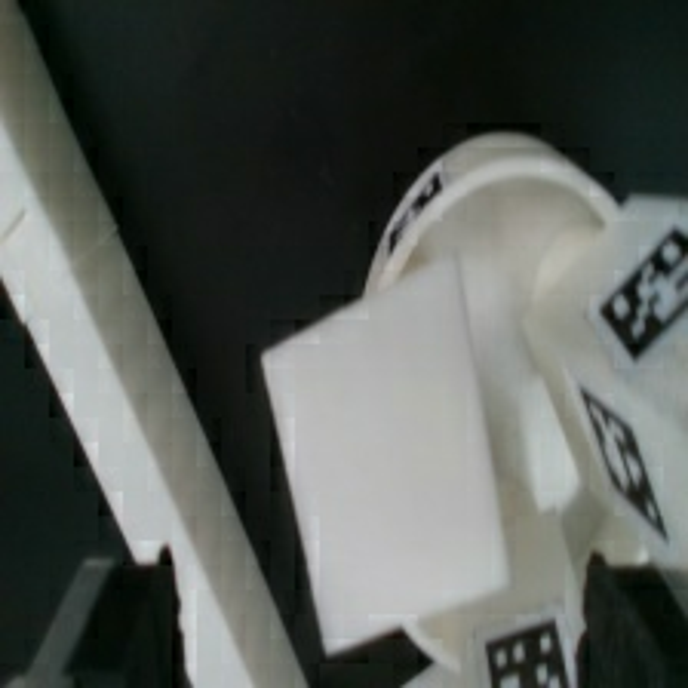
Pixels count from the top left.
What's the 3D distance point 225,376 to point 416,336?
1: 0.018 m
2: 0.065 m
3: 0.124 m
4: 0.034 m
3
Is point 158,471 in excess of 0.3 m from the lens?
1: Yes
2: No
2
Please verify whether the lens is less than 0.1 m from point 225,376.
1: Yes
2: No
2
For this image, determine the depth of point 661,492.
1: 0.149 m
2: 0.051 m
3: 0.104 m
4: 0.073 m
3
Work out how far point 185,431 is from the camera's viewpoint.
1: 0.112 m
2: 0.068 m
3: 0.183 m
3
Camera-to-point 155,416 range?
1: 0.263 m
2: 0.109 m
3: 0.070 m
4: 0.169 m
4
What's the depth to point 416,336?
1: 0.042 m
2: 0.079 m
2
